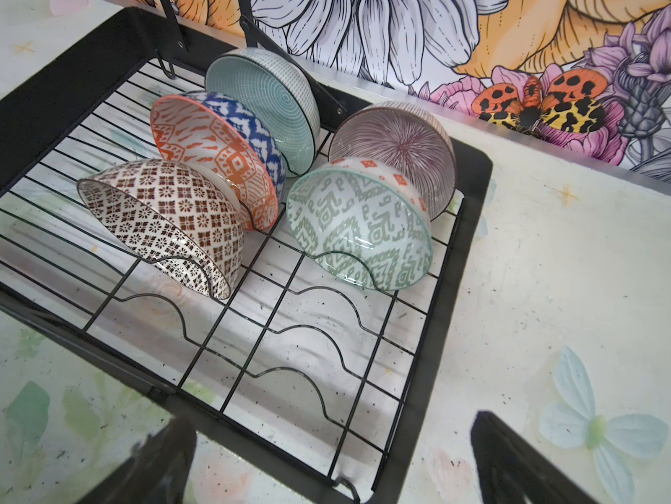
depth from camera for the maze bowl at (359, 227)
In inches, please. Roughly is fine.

11 in

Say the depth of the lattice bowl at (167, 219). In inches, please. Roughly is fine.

6 in

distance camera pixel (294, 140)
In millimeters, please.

260 mm

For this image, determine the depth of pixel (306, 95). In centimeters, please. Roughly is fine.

24 cm

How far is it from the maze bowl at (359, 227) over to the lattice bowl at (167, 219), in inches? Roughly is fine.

6 in

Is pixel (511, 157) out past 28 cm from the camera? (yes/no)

yes

